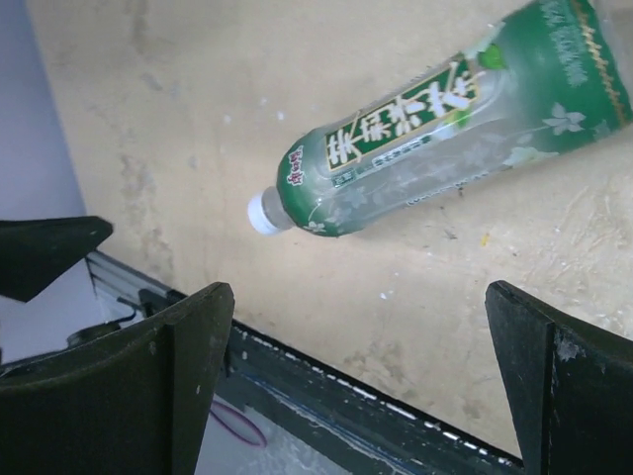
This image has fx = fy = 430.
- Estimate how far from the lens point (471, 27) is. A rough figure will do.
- ~224 millimetres.
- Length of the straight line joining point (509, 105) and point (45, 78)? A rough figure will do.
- ~713 millimetres.
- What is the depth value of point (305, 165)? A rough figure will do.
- ~235 millimetres.
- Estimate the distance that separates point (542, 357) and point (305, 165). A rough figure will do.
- ~164 millimetres.
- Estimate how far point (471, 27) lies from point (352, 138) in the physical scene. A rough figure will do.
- ~92 millimetres.
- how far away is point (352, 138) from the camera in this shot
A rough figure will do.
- ~214 millimetres.
